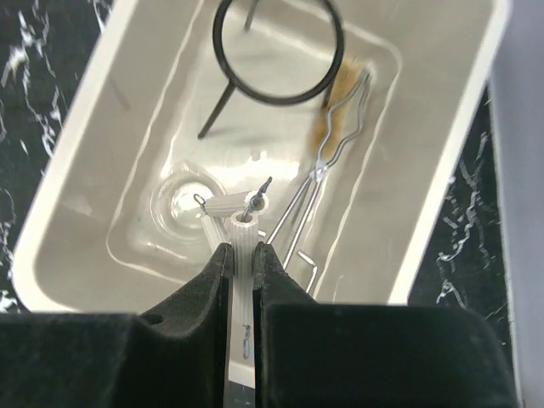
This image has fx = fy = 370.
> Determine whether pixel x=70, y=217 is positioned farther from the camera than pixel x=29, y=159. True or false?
false
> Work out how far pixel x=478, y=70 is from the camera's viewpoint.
roughly 22.7 cm
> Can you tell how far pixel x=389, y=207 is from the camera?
roughly 25.9 cm
